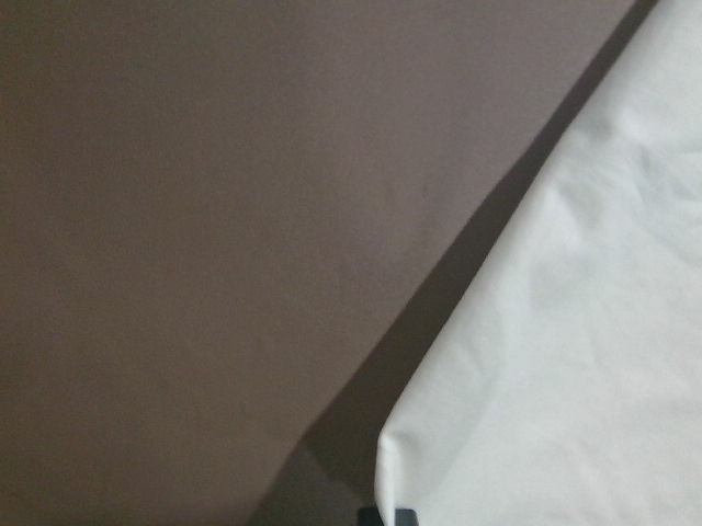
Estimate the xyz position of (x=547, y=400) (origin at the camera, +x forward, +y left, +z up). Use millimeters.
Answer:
(187, -72, -50)

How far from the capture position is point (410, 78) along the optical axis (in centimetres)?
18.5

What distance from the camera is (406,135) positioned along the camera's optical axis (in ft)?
0.61

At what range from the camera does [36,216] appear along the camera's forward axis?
17.3 centimetres

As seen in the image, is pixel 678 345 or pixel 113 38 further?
pixel 678 345

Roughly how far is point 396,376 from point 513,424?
4.5cm

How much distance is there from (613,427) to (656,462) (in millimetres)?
23

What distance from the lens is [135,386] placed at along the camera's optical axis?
0.18m

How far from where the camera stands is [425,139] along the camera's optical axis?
7.33 inches

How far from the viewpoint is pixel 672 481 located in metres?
0.20

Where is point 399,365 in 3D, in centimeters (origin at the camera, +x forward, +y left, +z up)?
(18.7, -1.8, -3.6)

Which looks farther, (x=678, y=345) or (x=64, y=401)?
(x=678, y=345)

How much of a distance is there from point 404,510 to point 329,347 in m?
0.06

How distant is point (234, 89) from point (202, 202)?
0.135 feet

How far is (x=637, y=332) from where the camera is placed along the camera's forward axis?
0.19m

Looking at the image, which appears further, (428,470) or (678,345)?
(678,345)

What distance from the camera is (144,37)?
17.5 cm

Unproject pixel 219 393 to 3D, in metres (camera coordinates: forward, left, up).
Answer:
(0.180, 0.046, -0.045)

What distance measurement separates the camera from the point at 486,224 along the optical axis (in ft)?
0.62

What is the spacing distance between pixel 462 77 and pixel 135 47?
116 millimetres

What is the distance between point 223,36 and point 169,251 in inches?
3.05
